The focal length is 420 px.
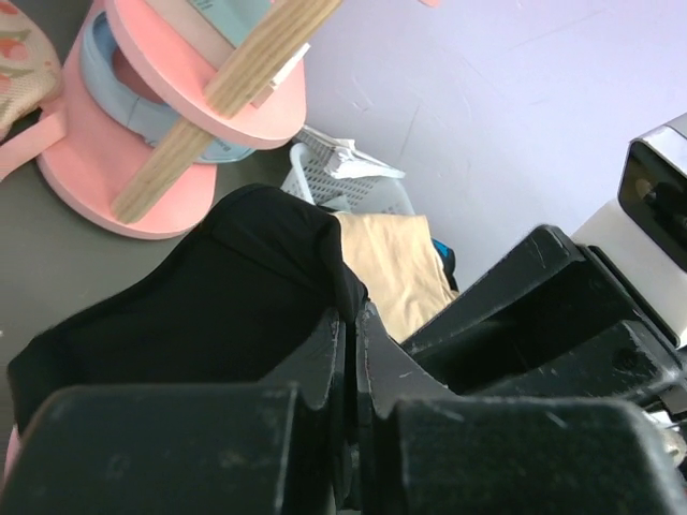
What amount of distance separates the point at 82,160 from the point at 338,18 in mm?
462

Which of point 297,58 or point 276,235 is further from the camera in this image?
point 297,58

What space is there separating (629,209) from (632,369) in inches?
2.58

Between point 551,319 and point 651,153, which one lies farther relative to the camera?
point 551,319

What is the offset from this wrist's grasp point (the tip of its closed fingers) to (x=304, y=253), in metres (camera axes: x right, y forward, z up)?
(-0.017, 0.004, 0.021)

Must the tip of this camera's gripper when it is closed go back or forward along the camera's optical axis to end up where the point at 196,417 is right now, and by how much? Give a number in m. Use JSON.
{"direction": "back", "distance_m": 0.116}

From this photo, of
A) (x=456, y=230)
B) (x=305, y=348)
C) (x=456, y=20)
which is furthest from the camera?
(x=456, y=230)

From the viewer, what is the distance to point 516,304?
174 millimetres

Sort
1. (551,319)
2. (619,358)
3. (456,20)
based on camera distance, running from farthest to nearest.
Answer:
1. (456,20)
2. (551,319)
3. (619,358)

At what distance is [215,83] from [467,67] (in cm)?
44.8

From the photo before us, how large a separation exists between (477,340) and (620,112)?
0.53m

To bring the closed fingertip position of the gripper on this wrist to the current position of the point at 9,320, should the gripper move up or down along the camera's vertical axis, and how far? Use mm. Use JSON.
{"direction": "down", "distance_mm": 29}

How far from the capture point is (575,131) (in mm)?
585

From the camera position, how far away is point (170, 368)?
0.16 metres

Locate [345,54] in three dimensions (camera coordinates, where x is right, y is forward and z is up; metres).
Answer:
(-0.007, 0.684, 0.334)

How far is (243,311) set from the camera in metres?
0.16

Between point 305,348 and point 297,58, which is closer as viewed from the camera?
point 305,348

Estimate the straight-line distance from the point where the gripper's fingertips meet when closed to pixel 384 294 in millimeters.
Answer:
408

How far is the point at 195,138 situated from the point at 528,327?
10.80 inches

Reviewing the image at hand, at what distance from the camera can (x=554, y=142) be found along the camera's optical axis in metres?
0.60

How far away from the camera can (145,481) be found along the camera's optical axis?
0.03m

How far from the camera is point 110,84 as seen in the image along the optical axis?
0.41 meters

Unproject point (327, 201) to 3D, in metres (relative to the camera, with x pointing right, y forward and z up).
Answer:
(-0.032, 0.645, 0.087)

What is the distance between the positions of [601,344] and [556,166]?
54.4 centimetres

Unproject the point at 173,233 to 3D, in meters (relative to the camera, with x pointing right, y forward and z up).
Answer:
(-0.186, 0.442, 0.026)

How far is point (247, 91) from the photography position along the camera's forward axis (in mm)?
301

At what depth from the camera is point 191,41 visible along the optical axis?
31.6 cm
